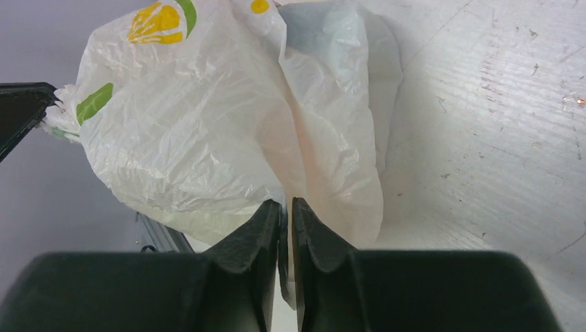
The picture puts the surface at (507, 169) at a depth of 15.9 cm.
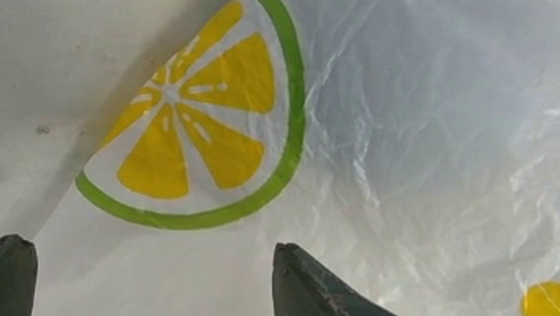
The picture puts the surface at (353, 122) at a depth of 14.3 cm.
